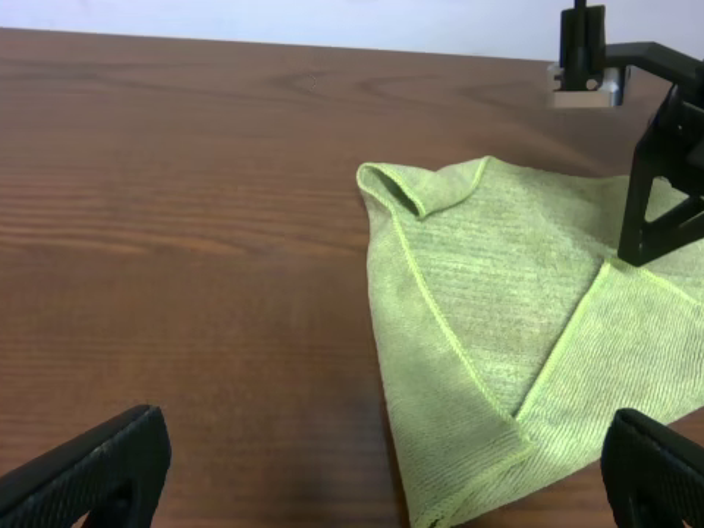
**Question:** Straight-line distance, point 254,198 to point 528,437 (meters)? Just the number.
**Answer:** 0.246

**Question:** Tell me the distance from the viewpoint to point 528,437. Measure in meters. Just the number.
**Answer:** 0.232

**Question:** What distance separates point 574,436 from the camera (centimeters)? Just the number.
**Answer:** 23.7

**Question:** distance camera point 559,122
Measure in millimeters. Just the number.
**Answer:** 476

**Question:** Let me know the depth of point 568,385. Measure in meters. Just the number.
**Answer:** 0.259

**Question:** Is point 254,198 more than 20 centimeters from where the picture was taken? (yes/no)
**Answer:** Yes

